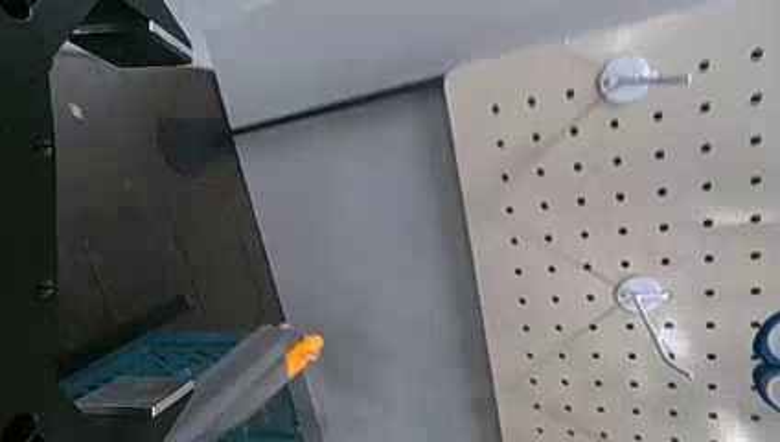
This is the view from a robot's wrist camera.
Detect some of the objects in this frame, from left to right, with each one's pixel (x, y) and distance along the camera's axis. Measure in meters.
beige pegboard: [569, 194]; 0.331 m
white pegboard hook: [624, 80]; 0.293 m
white pegboard hook: [641, 295]; 0.332 m

